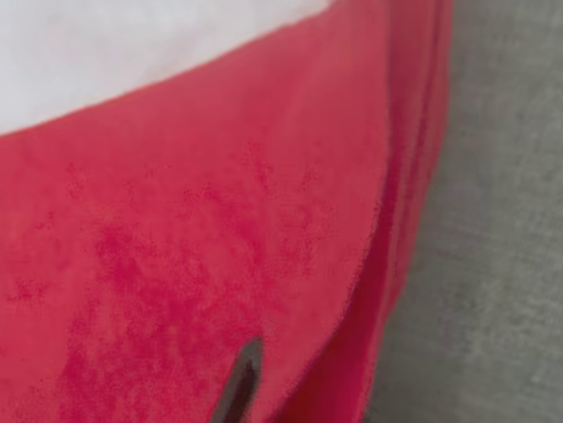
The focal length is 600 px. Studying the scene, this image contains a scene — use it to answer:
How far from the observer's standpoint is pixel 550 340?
70 mm

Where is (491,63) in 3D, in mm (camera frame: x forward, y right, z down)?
(82, 27, -19)

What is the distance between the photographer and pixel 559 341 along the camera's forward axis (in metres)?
0.070

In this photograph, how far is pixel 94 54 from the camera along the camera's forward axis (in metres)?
0.122

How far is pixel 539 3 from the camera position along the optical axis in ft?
0.267

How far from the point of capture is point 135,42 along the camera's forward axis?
0.119 m

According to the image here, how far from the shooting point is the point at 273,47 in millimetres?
106

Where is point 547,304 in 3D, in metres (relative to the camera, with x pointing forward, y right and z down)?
(0.071, 0.032, 0.011)

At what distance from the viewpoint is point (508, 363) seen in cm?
7.2

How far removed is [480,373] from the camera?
0.073 m

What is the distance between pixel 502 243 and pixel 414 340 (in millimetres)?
17

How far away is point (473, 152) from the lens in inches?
3.16

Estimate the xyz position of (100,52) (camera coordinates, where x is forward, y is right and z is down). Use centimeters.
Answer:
(12.1, -3.5, -3.0)
